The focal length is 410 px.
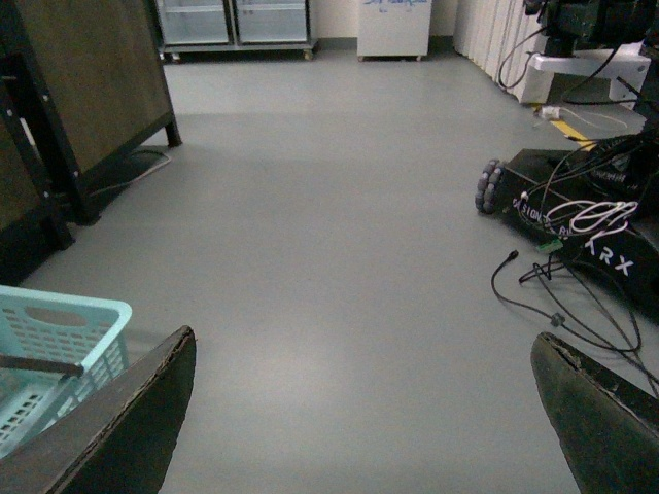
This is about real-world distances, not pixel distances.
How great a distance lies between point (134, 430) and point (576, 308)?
3.168ft

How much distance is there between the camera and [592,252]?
2.847ft

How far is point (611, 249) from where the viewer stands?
82.8cm

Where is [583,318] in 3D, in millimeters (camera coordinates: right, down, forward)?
(518, 136, 831)

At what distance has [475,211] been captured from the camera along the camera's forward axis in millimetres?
1235

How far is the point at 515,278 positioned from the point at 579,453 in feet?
3.123

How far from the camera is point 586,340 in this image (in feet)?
2.577

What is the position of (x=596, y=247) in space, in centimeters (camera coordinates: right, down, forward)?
(56.1, -1.0, 85.6)

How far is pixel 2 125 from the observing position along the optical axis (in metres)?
0.910

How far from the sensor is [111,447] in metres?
0.067

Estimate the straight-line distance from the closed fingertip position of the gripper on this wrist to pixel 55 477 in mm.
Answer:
64

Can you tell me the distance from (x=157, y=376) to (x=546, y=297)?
96.4cm

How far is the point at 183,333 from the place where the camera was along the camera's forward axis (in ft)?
0.307

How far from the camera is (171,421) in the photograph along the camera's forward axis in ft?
0.282

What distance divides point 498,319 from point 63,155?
116.5cm

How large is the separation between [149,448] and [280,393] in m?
0.666

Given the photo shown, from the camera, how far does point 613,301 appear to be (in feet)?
2.874

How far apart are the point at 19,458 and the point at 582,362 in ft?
0.334

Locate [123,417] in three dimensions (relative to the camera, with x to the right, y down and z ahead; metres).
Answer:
(-0.035, 0.028, 0.070)
